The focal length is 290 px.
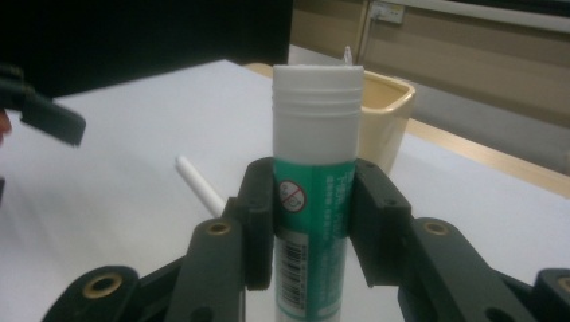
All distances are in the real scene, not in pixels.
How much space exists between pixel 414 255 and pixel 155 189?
27.5cm

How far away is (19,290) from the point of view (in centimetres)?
20.1

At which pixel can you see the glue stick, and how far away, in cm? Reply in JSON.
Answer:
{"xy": [313, 201], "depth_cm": 8.4}

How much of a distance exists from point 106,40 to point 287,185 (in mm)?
1001

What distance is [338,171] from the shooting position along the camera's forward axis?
0.274ft

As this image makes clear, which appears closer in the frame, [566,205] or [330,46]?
[566,205]

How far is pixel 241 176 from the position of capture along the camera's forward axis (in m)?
0.32

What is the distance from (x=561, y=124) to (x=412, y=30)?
0.77 meters

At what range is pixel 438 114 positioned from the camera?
6.534 ft

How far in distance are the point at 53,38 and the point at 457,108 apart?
6.787 ft

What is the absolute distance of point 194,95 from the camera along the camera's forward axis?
1.547ft

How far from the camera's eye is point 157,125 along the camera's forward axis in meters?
0.39

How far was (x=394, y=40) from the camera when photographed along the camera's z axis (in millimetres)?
1518

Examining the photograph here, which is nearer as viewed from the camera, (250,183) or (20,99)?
(250,183)

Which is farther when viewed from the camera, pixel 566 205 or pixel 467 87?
pixel 467 87

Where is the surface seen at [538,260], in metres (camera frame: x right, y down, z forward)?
(0.217, 0.086, 0.249)

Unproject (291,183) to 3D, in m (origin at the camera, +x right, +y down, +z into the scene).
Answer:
(0.002, 0.006, 0.085)

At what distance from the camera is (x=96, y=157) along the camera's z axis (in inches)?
12.86
